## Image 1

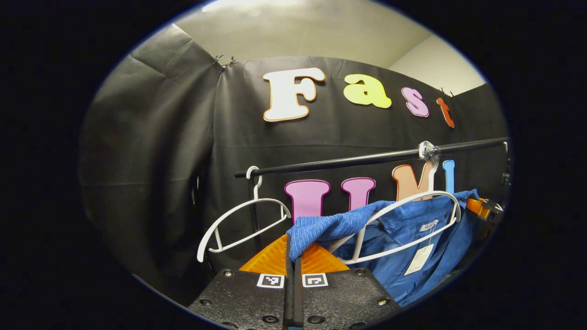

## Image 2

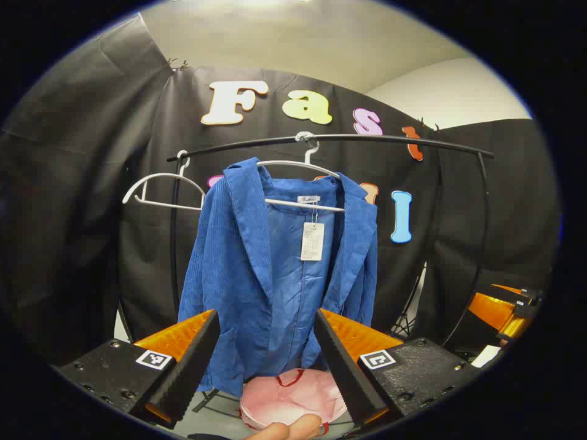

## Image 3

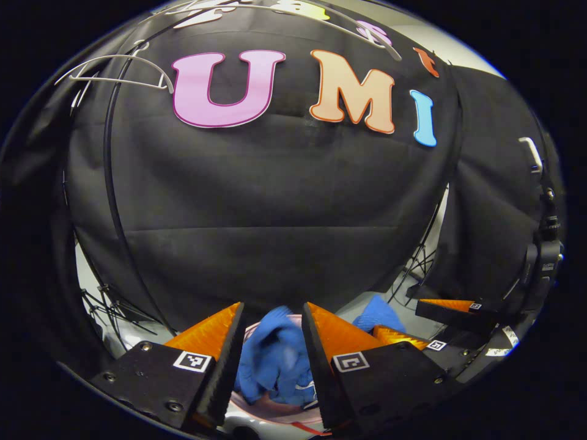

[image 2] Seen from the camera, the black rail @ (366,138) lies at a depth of 372 mm.
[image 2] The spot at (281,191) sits 388 mm from the camera.
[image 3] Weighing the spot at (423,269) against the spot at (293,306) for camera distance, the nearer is the spot at (293,306).
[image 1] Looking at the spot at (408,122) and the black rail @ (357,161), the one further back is the spot at (408,122).
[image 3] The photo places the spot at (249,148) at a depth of 447 mm.
